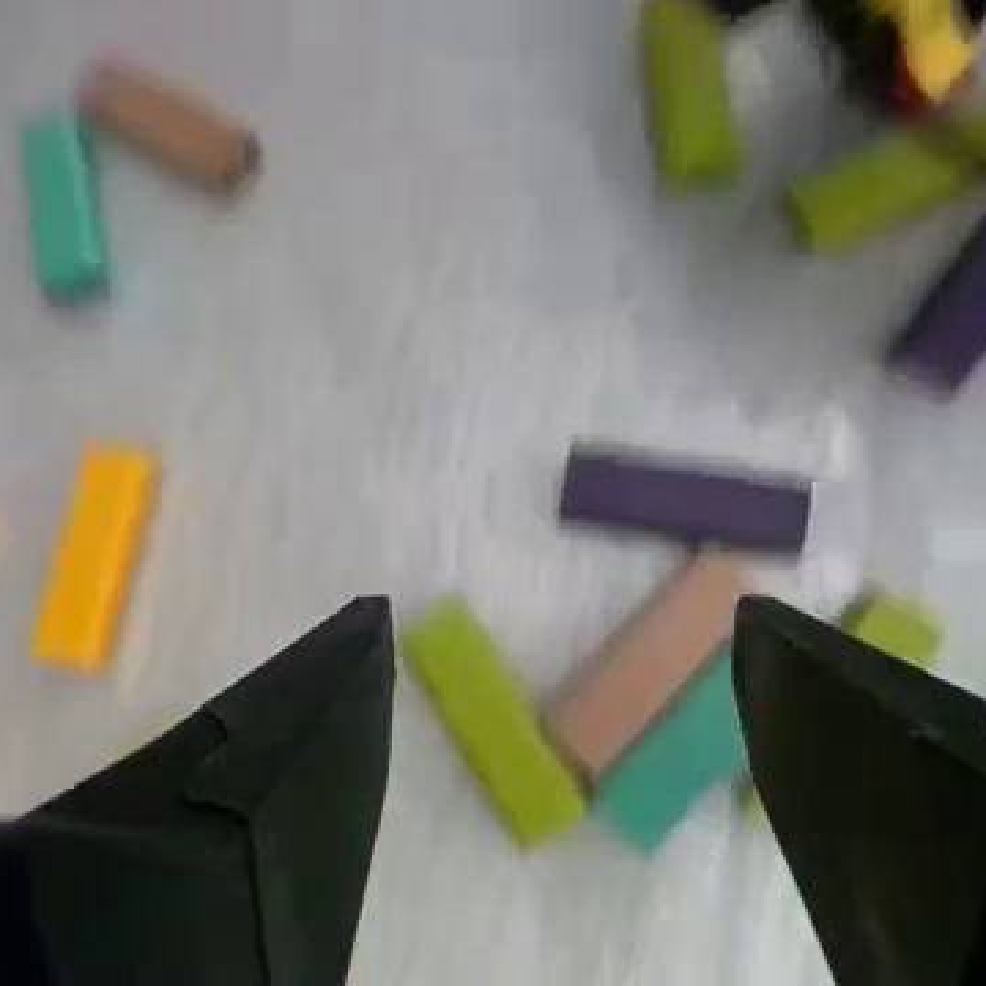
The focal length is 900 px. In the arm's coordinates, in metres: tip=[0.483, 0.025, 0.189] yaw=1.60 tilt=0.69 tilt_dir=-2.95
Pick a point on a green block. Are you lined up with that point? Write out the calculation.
Green block: pixel (453, 655)
Where the gripper would land if lowered vertically: (579, 737)
Offset right in the picture ≈ -0.038 m
Offset up in the picture ≈ 0.024 m
Picture right, in the arm's axes = (cos(yaw), sin(yaw)) = (cos(1.60), sin(1.60)) = (-0.029, 1.000)
Picture up, in the arm's axes = (-sin(yaw), cos(yaw)) = (-1.000, -0.029)
Move = offset right * picture right + offset up * picture up = -0.038 * (-0.029, 1.000) + 0.024 * (-1.000, -0.029) = (-0.023, -0.039) m
Target = tip + move = (0.483, 0.025) + (-0.023, -0.039) = (0.460, -0.014) m
Length of the move = sqrt((-0.023)^2 + (-0.039)^2) = 0.045 m
Lined up (within 0.02 m)? 0.045 >= 0.02, so no
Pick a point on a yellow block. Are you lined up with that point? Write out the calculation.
Yellow block: pixel (119, 477)
Where the gripper would land if lowered vertically: (579, 737)
Offset right in the picture ≈ -0.153 m
Offset up in the picture ≈ 0.086 m
Picture right, in the arm's axes = (cos(yaw), sin(yaw)) = (cos(1.60), sin(1.60)) = (-0.029, 1.000)
Picture up, in the arm's axes = (-sin(yaw), cos(yaw)) = (-1.000, -0.029)
Move = offset right * picture right + offset up * picture up = -0.153 * (-0.029, 1.000) + 0.086 * (-1.000, -0.029) = (-0.082, -0.155) m
Target = tip + move = (0.483, 0.025) + (-0.082, -0.155) = (0.401, -0.130) m
Length of the move = sqrt((-0.082)^2 + (-0.155)^2) = 0.175 m
Lined up (within 0.02 m)? 0.175 >= 0.02, so no
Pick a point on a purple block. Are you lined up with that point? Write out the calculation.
Purple block: pixel (976, 297)
Where the gripper would land if lowered vertically: (579, 737)
Offset right in the picture ≈ 0.132 m
Offset up in the picture ≈ 0.134 m
Picture right, in the arm's axes = (cos(yaw), sin(yaw)) = (cos(1.60), sin(1.60)) = (-0.029, 1.000)
Picture up, in the arm's axes = (-sin(yaw), cos(yaw)) = (-1.000, -0.029)
Move = offset right * picture right + offset up * picture up = 0.132 * (-0.029, 1.000) + 0.134 * (-1.000, -0.029) = (-0.138, 0.128) m
Target = tip + move = (0.483, 0.025) + (-0.138, 0.128) = (0.345, 0.153) m
Length of the move = sqrt((-0.138)^2 + 0.128^2) = 0.188 m
Lined up (within 0.02 m)? 0.188 >= 0.02, so no
